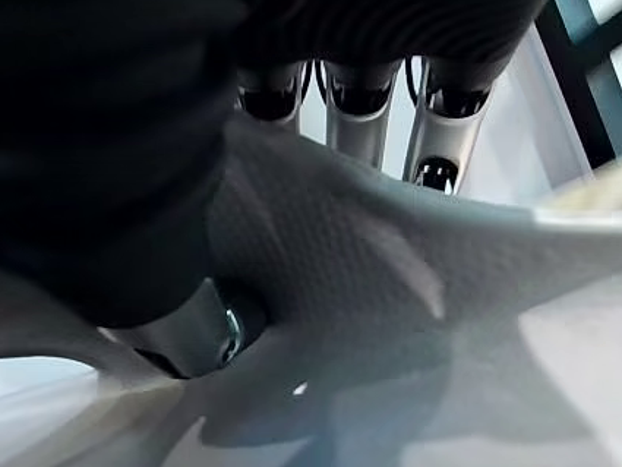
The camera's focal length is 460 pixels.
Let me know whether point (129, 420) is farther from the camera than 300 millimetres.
nope
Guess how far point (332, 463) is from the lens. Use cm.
10.1
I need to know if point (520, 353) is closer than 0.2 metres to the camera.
yep
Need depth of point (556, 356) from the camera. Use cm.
11.5
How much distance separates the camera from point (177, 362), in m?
0.093
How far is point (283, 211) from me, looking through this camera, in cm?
10.6
